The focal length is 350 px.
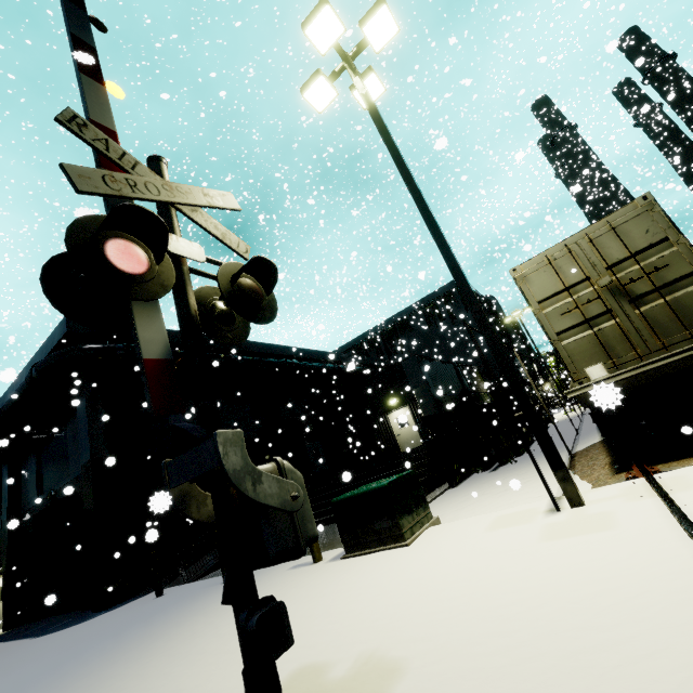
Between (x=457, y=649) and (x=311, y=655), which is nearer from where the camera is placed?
(x=457, y=649)

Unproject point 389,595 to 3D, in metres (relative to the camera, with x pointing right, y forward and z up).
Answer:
(0.49, 3.99, -2.86)

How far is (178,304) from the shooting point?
314 centimetres

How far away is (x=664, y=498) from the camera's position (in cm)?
358

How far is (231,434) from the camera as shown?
253 cm

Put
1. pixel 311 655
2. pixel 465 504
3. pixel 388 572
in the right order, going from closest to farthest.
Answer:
1. pixel 311 655
2. pixel 388 572
3. pixel 465 504

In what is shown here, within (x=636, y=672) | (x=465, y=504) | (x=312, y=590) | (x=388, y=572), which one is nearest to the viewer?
(x=636, y=672)

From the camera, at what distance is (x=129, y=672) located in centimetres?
454

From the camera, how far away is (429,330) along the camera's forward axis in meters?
37.9

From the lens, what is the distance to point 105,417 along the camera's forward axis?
5758 millimetres

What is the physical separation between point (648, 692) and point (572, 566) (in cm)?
159

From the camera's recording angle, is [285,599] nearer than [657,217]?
Yes

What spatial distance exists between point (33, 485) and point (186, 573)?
1139 cm

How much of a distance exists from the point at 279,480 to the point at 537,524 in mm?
3779

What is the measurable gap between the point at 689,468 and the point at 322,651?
5120mm

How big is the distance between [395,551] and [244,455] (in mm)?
4358

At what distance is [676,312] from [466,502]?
18.6 ft

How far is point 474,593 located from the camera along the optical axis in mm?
3264

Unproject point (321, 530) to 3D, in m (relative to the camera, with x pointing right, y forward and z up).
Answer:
(-0.53, 7.18, -3.80)

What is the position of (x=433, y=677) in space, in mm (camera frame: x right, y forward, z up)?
(583, 2316, -2211)

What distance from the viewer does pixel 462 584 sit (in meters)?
3.59

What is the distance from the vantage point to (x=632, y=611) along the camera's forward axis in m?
2.26

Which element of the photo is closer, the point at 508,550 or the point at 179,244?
the point at 179,244
